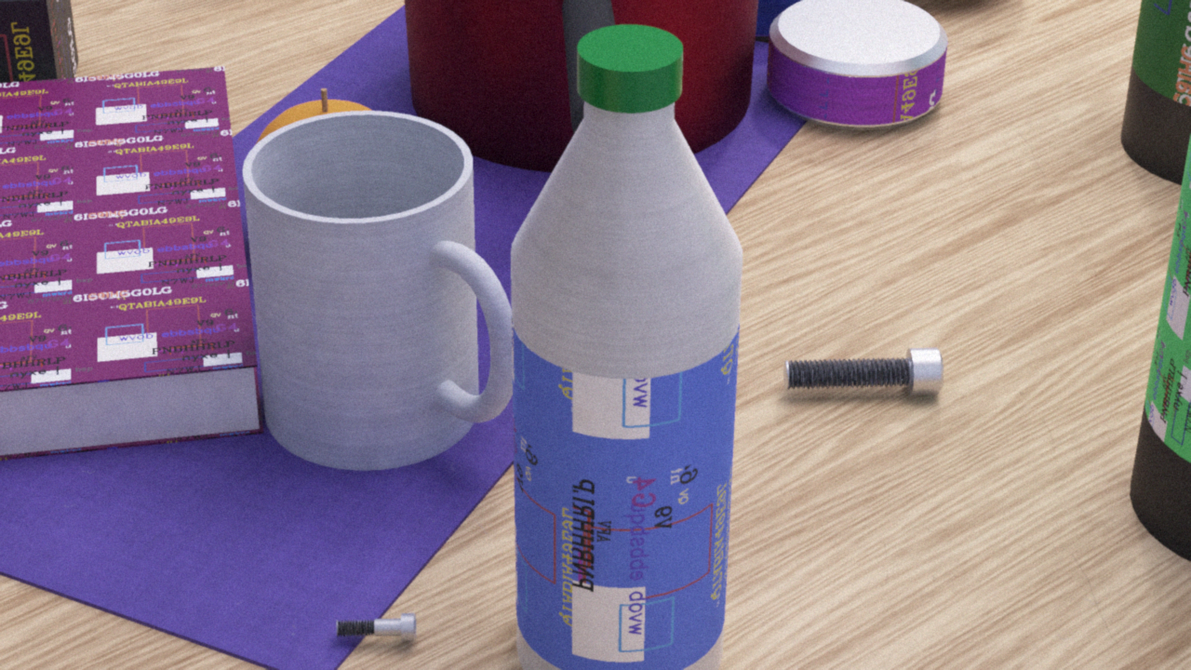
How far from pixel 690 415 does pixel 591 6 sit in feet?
1.03

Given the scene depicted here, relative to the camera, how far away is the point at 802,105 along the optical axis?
1061mm

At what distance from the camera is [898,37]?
1065 millimetres

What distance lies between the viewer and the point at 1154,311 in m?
0.94

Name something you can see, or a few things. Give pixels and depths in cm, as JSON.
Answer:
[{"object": "bottle", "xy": [624, 381], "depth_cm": 65.7}]

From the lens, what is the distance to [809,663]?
75.3cm

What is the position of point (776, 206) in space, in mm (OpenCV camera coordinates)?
(81, -58, 1006)

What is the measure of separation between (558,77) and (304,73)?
0.562ft

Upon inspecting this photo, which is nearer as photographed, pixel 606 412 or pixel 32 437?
pixel 606 412

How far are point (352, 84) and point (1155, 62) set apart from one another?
38.0 centimetres

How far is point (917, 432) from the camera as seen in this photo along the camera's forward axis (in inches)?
33.98

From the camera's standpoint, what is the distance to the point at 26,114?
100.2 cm

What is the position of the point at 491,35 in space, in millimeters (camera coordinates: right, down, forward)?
(-46, -132, 995)

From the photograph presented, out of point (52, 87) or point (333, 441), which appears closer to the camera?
point (333, 441)

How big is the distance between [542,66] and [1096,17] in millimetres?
337

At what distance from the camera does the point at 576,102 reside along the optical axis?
0.83 metres

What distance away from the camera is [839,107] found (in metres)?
1.05

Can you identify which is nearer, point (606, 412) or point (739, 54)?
point (606, 412)
